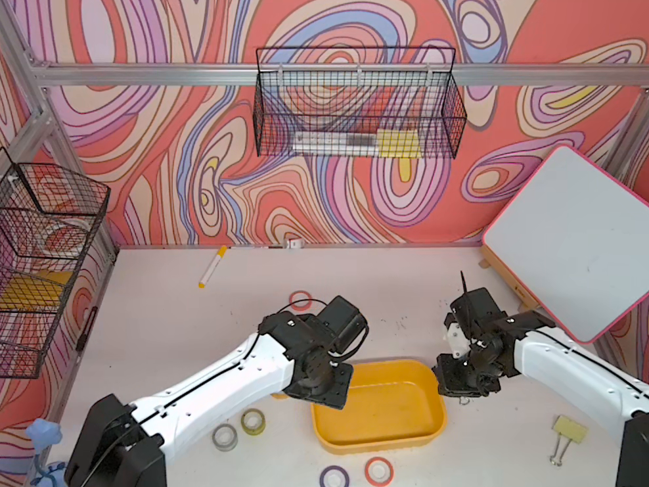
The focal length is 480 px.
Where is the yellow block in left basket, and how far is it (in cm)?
(29, 289), 72.4 cm
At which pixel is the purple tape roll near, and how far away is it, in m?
(334, 481), 0.857 m
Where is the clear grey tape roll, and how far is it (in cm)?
(224, 436), 90.7 cm
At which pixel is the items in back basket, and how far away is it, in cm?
(308, 142), 83.3 cm
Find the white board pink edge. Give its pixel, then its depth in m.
(592, 256), 0.978 m
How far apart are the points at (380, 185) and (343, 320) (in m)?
0.582
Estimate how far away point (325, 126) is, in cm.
102.2
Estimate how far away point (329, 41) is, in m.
0.895
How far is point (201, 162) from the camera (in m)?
1.080
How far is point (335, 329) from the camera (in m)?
0.642
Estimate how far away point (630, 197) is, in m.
0.920
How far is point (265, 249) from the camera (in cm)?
123.5
